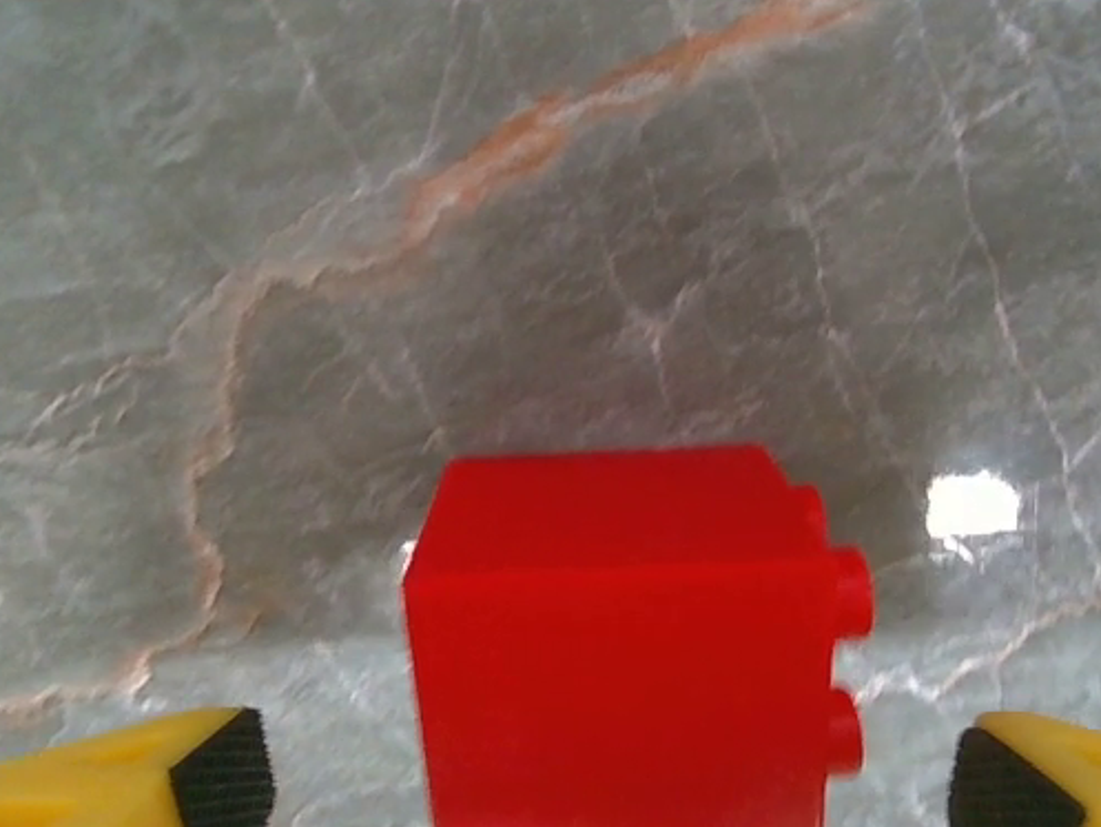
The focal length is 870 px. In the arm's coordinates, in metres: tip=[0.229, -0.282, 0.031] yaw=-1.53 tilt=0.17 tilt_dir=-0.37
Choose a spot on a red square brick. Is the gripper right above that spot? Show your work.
Red square brick: pixel (621, 650)
Going straight down, the gripper lands at: (609, 752)
Gap right in the image ≈ 0.001 m
Gap up in the image ≈ 0.019 m
Image right, in the arm's axes = (cos(yaw), sin(yaw)) = (cos(-1.53), sin(-1.53)) = (0.041, -0.999)
Image up, in the arm's axes = (-sin(yaw), cos(yaw)) = (0.999, 0.041)
Move = gap right × image right + gap up × image up = 0.001 × (0.041, -0.999) + 0.019 × (0.999, 0.041) = (0.019, 0.000) m
Target = tip + move = (0.229, -0.282) + (0.019, 0.000) = (0.248, -0.282) m
Length of the move = √(0.019² + 0.000²) = 0.019 m
Lined up (within 0.02 m)? 0.019 < 0.02, so yes
